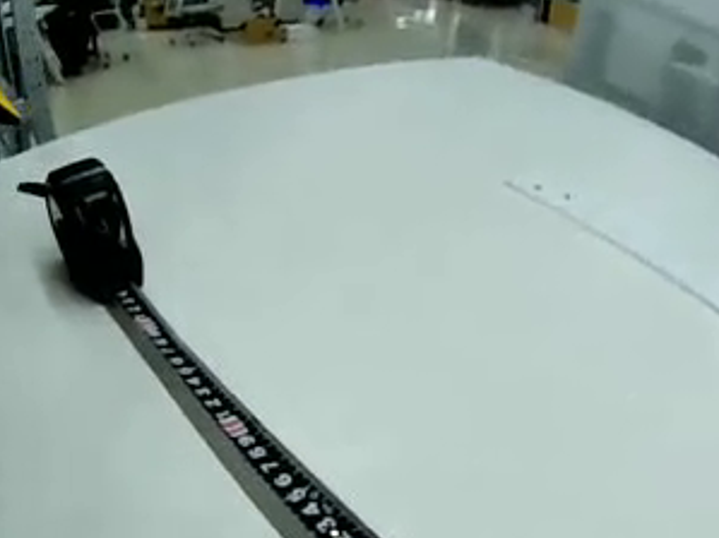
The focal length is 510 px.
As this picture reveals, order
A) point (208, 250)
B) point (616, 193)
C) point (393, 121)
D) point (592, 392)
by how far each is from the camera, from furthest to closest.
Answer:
point (393, 121), point (616, 193), point (208, 250), point (592, 392)

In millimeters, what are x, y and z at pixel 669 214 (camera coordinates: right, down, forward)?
(330, -63, 469)

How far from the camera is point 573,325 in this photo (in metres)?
0.322

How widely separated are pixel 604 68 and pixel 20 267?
3.929 ft

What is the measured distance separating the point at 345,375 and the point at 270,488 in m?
0.079

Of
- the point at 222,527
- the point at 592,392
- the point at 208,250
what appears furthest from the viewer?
the point at 208,250

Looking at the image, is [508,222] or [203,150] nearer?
[508,222]

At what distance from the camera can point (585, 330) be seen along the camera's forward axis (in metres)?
0.318

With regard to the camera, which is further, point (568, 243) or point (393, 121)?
point (393, 121)

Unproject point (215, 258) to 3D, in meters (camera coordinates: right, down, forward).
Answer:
(-0.102, -0.008, 0.352)

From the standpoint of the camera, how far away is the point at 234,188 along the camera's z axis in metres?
0.435

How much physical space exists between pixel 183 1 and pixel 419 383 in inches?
208.91

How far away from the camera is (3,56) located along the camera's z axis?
1.022 m

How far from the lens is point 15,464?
0.203m

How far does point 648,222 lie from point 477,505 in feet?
1.200

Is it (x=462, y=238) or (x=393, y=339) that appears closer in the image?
(x=393, y=339)

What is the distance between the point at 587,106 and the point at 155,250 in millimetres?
678

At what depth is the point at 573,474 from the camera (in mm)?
231

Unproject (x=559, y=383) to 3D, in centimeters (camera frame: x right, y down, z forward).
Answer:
(11.9, 6.5, 28.0)

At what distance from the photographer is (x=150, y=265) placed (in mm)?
347

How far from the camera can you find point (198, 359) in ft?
0.900

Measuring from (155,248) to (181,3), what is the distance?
509.5 centimetres

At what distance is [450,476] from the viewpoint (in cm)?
22.8
